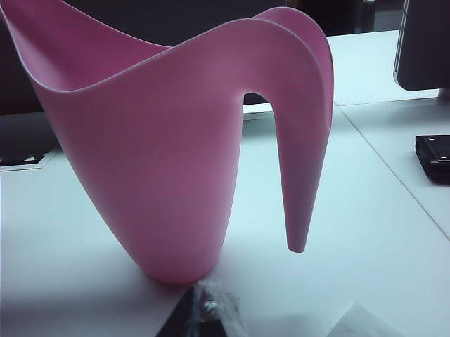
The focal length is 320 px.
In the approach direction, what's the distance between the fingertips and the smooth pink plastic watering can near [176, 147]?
approx. 102 mm
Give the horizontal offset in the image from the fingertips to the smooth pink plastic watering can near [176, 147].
left 24 mm
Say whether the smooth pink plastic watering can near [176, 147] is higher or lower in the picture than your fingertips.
higher
